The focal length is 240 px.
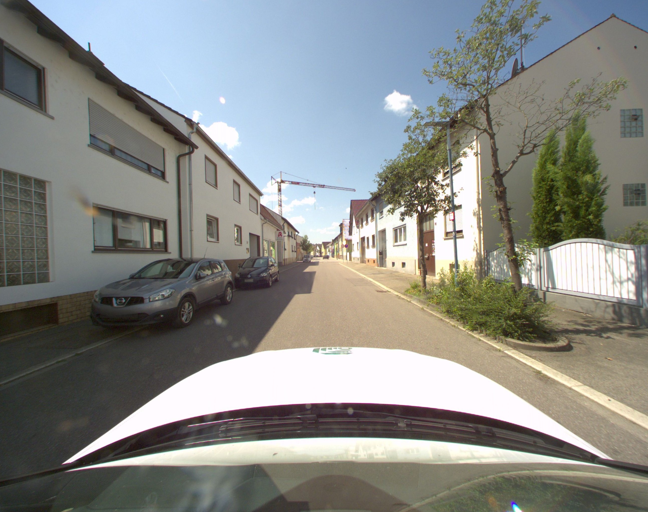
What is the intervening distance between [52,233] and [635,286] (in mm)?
12043

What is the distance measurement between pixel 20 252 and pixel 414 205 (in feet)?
33.5

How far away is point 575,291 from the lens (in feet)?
17.7

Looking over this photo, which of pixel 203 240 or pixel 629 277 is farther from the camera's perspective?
pixel 203 240

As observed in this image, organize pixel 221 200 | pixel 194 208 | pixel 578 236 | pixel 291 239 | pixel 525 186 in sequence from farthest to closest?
pixel 291 239 > pixel 221 200 > pixel 194 208 > pixel 525 186 > pixel 578 236

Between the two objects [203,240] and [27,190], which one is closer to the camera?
[27,190]

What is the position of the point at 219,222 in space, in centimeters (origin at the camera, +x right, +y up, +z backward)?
(-595, 189, -1404)

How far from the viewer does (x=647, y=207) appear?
8306 millimetres

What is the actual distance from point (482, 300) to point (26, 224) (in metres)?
9.49

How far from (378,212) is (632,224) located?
656 inches

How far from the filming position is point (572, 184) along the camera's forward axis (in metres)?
6.29

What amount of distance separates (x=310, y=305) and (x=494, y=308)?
468 cm

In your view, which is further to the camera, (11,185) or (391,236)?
(391,236)

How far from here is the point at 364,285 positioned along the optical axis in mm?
11817

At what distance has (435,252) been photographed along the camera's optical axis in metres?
12.8

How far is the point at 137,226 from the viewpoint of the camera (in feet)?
28.9

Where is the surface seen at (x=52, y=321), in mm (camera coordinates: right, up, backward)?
(-6258, -1489, -5757)

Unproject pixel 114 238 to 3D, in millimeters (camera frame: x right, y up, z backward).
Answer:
(-6248, 526, -7425)

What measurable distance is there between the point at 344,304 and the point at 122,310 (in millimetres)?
5283

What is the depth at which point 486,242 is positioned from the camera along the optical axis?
8600mm

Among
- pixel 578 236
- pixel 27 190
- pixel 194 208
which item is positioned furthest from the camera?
pixel 194 208

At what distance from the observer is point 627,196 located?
8.41 metres

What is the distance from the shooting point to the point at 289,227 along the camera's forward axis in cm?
4652
